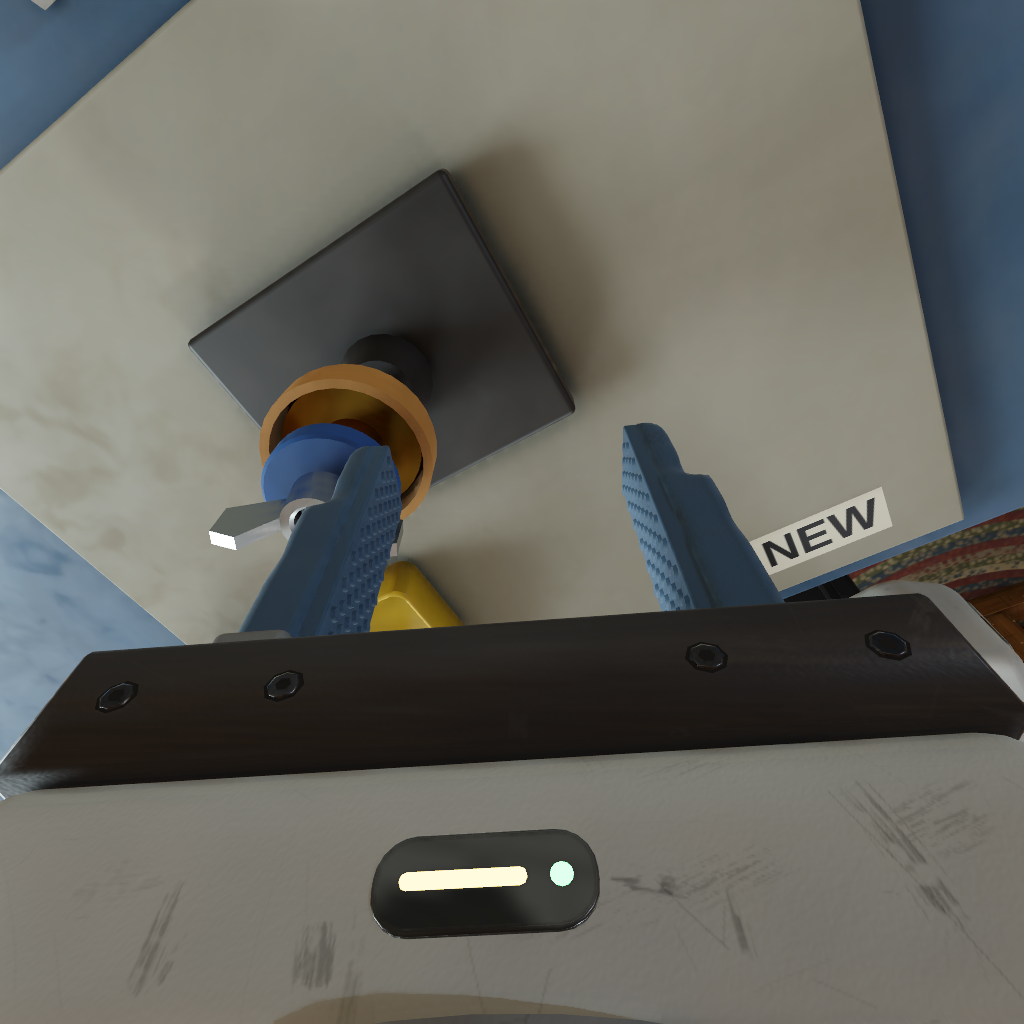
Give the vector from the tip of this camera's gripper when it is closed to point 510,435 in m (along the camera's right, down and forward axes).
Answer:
(0.000, -0.023, 0.110)

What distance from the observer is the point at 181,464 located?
302 mm

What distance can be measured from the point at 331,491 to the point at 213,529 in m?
0.031

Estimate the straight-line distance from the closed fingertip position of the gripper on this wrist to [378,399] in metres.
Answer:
0.057

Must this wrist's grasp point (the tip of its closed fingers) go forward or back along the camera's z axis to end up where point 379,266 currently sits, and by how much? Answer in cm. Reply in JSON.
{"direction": "forward", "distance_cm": 7.1}

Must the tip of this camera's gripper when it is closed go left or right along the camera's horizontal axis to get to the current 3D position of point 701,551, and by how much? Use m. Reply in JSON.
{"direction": "right", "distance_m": 0.035}

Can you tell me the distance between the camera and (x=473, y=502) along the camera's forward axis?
313 mm

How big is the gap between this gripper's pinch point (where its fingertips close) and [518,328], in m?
0.105

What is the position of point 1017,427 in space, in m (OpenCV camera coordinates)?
(0.256, -0.043, 0.303)

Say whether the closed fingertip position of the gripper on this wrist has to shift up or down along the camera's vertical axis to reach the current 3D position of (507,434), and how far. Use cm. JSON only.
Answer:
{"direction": "up", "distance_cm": 2.3}

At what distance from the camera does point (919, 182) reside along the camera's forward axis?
24.5 centimetres

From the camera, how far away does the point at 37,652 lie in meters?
0.389

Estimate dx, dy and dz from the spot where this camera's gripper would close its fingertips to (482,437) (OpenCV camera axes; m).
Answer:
(-0.013, -0.022, 0.110)

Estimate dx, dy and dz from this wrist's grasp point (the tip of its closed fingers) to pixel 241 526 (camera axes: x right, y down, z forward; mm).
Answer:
(-70, 16, -6)

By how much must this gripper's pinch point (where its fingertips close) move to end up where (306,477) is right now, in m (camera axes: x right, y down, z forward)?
(-0.056, 0.003, 0.004)

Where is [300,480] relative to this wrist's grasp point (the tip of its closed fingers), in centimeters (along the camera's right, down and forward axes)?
(-5.8, 0.3, 0.4)

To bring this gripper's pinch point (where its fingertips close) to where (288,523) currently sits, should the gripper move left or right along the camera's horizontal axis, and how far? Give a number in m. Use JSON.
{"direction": "left", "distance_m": 0.060}

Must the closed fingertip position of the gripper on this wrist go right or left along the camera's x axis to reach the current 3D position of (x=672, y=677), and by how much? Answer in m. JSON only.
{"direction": "right", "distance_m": 0.019}
